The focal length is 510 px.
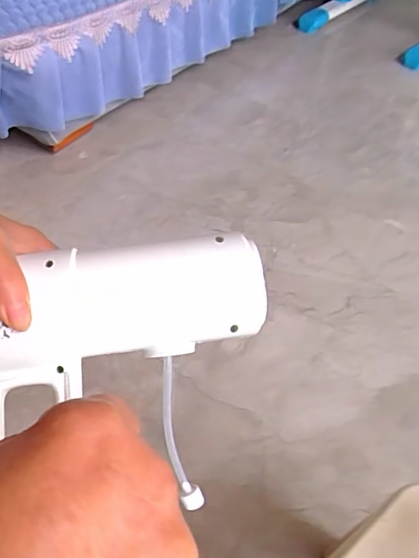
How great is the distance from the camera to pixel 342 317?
870 mm

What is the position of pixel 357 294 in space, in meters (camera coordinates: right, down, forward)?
(0.227, 0.028, 0.904)

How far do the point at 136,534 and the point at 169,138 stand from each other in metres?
1.099

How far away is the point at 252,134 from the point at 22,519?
45.67 inches

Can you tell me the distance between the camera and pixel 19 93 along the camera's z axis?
0.914 meters

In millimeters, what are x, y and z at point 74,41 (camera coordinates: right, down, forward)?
(-254, -437, 927)

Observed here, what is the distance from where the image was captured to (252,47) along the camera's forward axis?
1.491 metres

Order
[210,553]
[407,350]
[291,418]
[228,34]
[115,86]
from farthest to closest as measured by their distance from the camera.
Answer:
[228,34]
[115,86]
[407,350]
[291,418]
[210,553]

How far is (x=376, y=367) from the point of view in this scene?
0.814 m

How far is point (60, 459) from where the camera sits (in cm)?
12.0

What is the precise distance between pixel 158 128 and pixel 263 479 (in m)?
0.805

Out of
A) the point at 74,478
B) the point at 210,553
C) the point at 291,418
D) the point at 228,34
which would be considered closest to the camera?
the point at 74,478

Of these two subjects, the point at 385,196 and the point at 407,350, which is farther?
the point at 385,196

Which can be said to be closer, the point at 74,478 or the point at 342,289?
the point at 74,478

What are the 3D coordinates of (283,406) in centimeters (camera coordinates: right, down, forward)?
(9.5, 18.0, 75.2)

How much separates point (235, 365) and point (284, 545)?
0.815 ft

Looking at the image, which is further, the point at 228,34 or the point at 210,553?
the point at 228,34

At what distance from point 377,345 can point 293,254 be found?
8.13 inches

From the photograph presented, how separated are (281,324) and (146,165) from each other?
45.5cm

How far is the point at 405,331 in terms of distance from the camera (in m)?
0.863

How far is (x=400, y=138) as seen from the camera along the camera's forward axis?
4.058ft

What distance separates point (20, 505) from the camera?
0.362ft

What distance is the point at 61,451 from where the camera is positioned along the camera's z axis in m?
0.122
